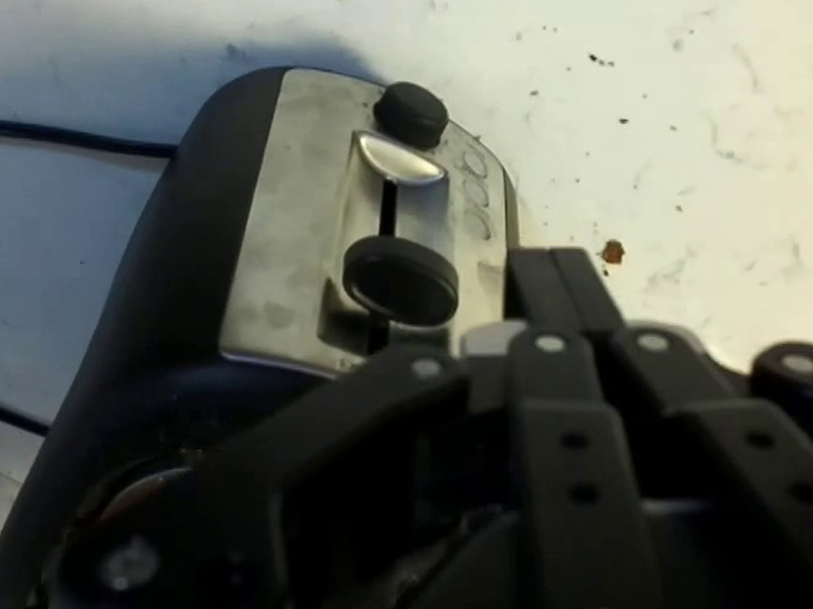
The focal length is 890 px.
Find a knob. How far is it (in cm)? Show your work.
Pixel: (410, 113)
Edges: (378, 99), (444, 130)
Apparent size = √((444 − 378)² + (130 − 99)²) = 73 px
Physical size ≈ 2.8 cm
Depth = focal length × physical size ÷ apparent size = 890 × 2.8 ÷ 73 = 34.1 cm
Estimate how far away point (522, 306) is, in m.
0.14
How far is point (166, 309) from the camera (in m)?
0.26
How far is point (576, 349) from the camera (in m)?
0.13
